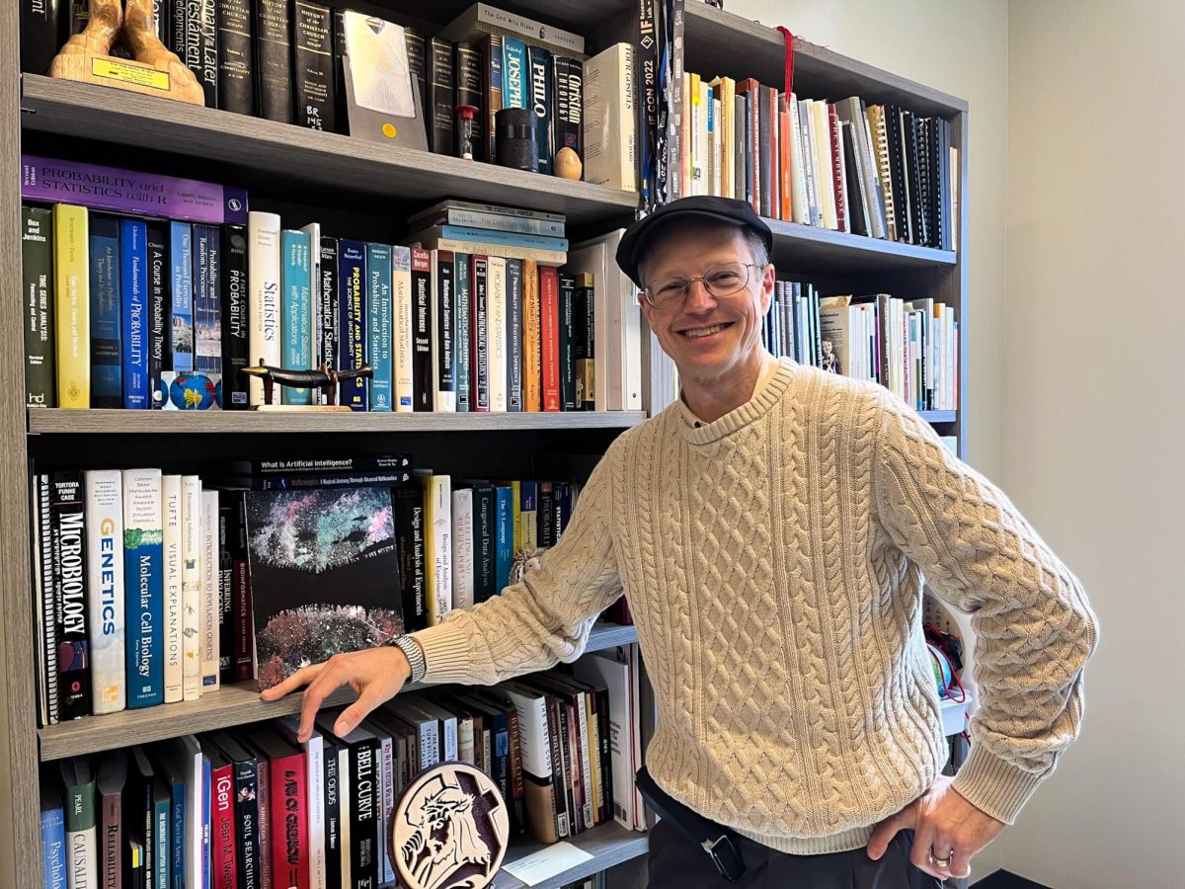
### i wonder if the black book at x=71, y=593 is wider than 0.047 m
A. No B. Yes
A

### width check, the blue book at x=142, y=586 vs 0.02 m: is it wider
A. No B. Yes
B

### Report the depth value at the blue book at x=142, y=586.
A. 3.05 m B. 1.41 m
B

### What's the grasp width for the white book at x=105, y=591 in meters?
0.04 m

